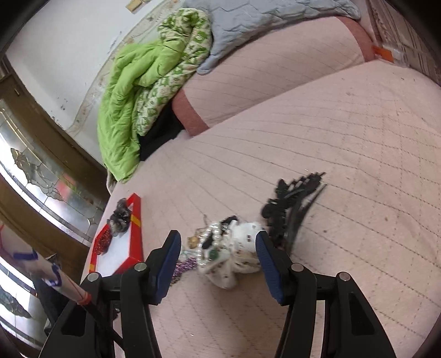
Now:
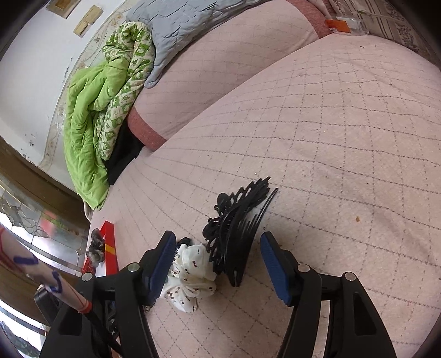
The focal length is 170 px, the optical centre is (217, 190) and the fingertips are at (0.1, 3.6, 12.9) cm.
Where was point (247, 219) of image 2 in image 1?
[297, 207]
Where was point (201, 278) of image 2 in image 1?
[253, 253]
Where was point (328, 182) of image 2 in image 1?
[366, 187]
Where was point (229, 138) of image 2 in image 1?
[281, 136]
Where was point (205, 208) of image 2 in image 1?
[256, 193]
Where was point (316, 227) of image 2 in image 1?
[355, 221]
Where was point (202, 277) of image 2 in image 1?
[253, 252]
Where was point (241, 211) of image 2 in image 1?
[298, 197]
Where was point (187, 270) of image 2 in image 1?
[241, 243]
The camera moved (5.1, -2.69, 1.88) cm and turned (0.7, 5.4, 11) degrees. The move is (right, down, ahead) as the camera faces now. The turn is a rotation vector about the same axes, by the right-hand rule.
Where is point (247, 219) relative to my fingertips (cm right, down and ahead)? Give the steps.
In image 1: (297, 207)
Lens distortion: too large to triangulate
Estimated depth ≈ 18.3 cm
Right of the camera ≈ 3.3 cm
Down from the camera ≈ 3.3 cm
Offset = (right, down, depth) - fingertips = (3.3, 3.3, 18.3) - (0.1, 3.6, 12.9) = (3.2, -0.3, 5.4) cm
Between the fingers? no
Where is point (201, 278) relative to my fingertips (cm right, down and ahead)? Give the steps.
In image 1: (253, 253)
Lens distortion: too large to triangulate
Estimated depth ≈ 15.6 cm
Right of the camera ≈ -1.6 cm
Down from the camera ≈ 9.0 cm
Offset = (right, down, depth) - fingertips = (-1.6, 9.0, 15.6) - (0.1, 3.6, 12.9) = (-1.7, 5.4, 2.7) cm
Between the fingers? no
